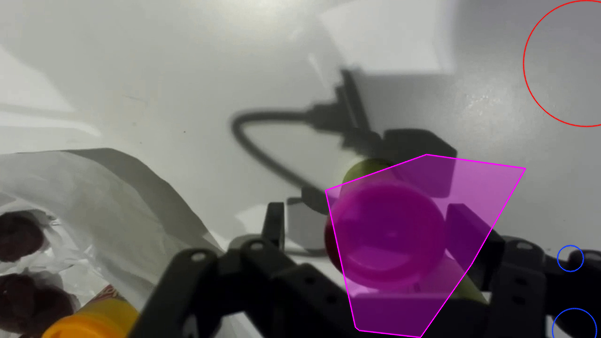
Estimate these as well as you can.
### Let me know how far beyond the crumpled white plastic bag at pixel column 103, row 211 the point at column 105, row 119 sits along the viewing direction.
3.3 cm

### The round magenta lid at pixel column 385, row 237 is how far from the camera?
15.2 cm

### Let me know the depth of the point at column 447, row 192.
19.5 cm

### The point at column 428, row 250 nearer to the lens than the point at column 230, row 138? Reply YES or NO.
YES

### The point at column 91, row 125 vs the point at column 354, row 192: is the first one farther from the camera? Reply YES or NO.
YES

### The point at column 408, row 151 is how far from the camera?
18.9 cm

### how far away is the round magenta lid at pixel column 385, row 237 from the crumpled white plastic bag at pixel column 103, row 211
13.7 cm

